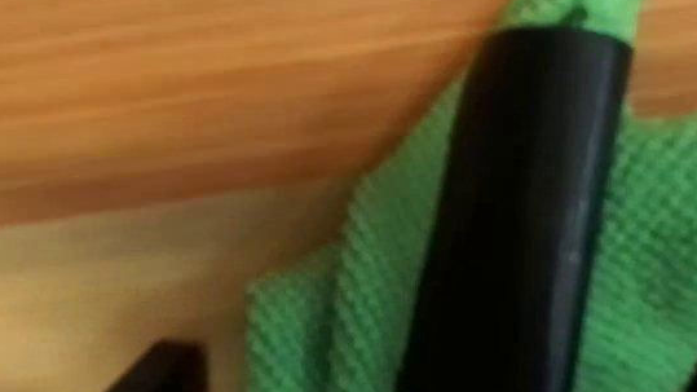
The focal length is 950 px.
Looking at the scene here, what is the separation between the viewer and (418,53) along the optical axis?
5.48 inches

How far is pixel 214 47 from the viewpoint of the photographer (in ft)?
0.447

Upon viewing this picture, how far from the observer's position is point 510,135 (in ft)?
0.424

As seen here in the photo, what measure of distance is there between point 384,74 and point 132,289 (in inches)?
1.96

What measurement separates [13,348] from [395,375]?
59 mm

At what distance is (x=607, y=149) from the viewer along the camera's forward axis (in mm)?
131

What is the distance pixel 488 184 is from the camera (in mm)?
131

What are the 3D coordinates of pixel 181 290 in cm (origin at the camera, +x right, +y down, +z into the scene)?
(-2.6, 1.4, 14.3)

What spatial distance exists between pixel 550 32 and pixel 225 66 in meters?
0.045

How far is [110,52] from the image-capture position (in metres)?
0.135

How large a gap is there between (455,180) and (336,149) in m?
0.019

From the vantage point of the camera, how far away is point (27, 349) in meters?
0.142

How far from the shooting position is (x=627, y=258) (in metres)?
0.141

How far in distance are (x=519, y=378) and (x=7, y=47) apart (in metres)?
0.085

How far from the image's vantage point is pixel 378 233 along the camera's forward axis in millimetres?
137

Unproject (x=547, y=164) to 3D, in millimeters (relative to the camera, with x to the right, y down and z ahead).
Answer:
(26, -4, 128)

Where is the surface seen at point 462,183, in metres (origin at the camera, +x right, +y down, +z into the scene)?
(0.015, -0.002, 0.132)

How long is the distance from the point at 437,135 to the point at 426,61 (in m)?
0.011
